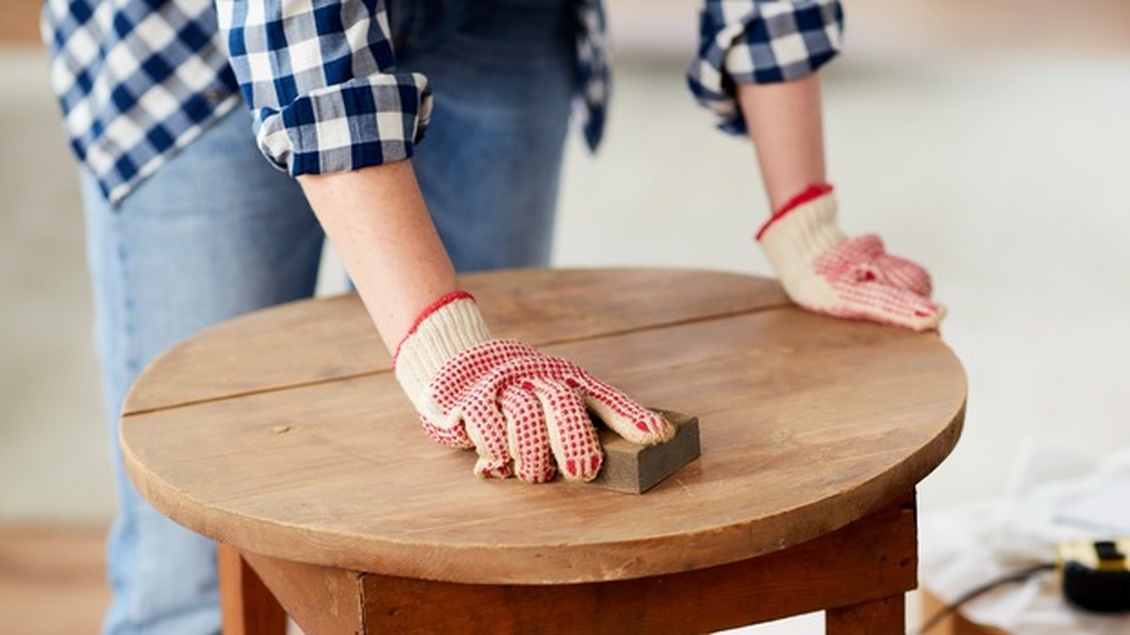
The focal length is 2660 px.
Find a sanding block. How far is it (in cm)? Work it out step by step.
Pixel: (646, 459)
Opposite edges: (590, 483), (699, 433)
Apparent size = √((699 - 590)² + (483 - 433)²) = 120 px
Physical size ≈ 7.1 cm
Distance = focal length · physical size / apparent size = 2660 · 7.1 / 120 = 157.4 cm
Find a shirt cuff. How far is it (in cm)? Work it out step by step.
Pixel: (348, 124)
Opposite edges: (261, 148), (432, 102)
Apparent size = √((432 - 261)² + (148 - 102)²) = 177 px
Physical size ≈ 11.0 cm
Distance = focal length · physical size / apparent size = 2660 · 11.0 / 177 = 165.3 cm
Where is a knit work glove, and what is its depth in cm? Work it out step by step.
Pixel: (512, 397)
Opposite edges: (399, 346), (661, 441)
Apparent size = √((661 - 399)² + (441 - 346)²) = 279 px
Physical size ≈ 16.9 cm
Distance = focal length · physical size / apparent size = 2660 · 16.9 / 279 = 161.1 cm
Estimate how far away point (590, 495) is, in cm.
158.1
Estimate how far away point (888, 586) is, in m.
1.678
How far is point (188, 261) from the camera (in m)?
2.026
